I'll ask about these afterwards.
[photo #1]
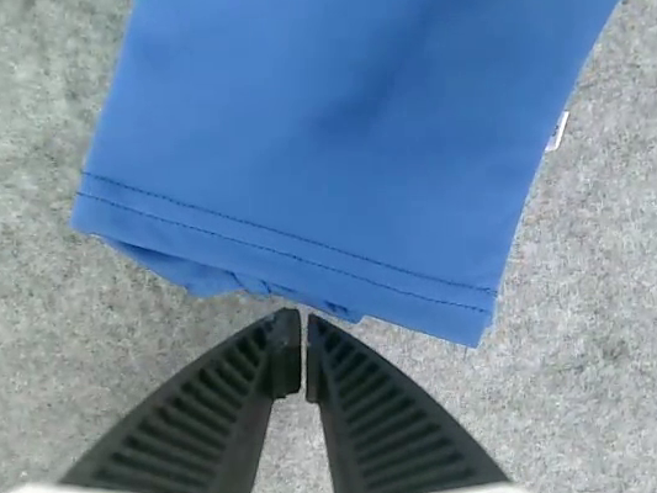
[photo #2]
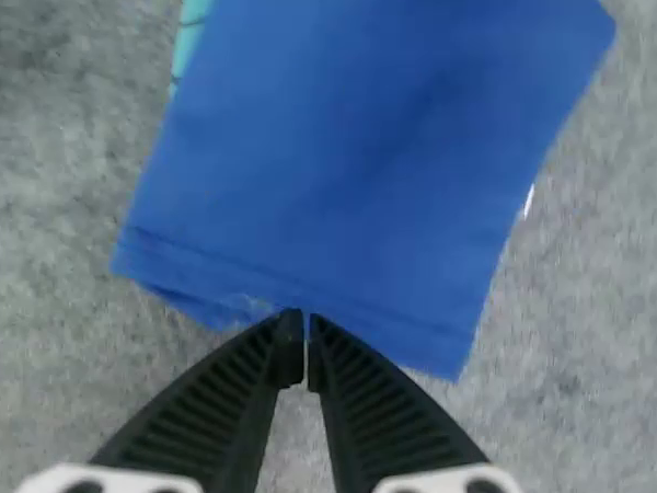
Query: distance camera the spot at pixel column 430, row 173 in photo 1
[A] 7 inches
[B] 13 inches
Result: [A] 7 inches
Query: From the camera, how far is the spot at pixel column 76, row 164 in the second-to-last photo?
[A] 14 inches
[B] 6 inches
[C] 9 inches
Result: [C] 9 inches
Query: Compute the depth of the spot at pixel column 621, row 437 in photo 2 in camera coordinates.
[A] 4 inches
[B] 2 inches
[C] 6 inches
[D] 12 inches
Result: [D] 12 inches
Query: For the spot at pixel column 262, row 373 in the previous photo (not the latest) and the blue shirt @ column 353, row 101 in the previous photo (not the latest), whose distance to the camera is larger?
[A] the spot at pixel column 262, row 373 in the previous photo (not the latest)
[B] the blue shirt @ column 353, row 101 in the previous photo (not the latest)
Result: [B] the blue shirt @ column 353, row 101 in the previous photo (not the latest)
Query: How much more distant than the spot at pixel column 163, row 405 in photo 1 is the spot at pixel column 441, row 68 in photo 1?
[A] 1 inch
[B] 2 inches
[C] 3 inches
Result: [C] 3 inches
